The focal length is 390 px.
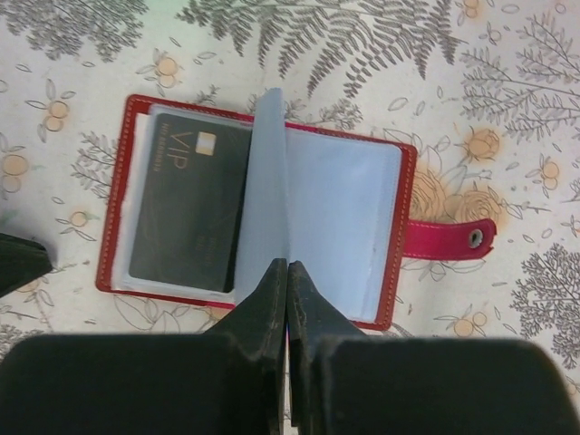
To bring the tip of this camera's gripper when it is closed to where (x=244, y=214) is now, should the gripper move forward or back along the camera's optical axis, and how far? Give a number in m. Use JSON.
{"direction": "forward", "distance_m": 0.053}

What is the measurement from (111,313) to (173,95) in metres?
0.120

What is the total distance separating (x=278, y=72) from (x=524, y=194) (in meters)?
0.159

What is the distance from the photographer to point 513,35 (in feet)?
0.754

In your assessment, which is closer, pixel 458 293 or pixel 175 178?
pixel 175 178

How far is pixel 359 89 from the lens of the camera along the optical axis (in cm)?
22.0

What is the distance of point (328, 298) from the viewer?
21.1 cm

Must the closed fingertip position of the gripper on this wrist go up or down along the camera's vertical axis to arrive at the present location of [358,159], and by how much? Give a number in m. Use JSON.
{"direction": "up", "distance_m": 0.051}

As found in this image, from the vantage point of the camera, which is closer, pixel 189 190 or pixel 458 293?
pixel 189 190

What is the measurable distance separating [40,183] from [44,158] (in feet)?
0.044

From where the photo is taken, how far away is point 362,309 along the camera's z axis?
0.213 meters

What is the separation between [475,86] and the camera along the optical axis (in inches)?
8.94

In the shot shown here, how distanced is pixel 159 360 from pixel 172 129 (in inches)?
7.28

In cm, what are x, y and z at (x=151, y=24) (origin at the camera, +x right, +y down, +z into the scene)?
(-7.4, -10.4, 21.0)

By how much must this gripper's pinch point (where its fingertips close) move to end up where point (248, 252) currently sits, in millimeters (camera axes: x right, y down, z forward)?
(-19, -3, 42)

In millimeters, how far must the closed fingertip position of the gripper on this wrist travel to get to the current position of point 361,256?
74

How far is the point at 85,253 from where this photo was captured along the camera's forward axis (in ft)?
0.673

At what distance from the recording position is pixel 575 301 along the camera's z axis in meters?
0.230

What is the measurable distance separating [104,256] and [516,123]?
24.3 cm

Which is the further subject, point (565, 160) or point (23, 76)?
point (565, 160)

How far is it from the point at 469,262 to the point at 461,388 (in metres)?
0.214

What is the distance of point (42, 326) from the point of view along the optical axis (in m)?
0.202

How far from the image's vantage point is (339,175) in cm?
21.1

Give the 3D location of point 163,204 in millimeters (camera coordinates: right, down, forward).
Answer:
(-65, -7, 200)

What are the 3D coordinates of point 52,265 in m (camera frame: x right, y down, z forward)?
(-0.122, 0.025, 0.199)
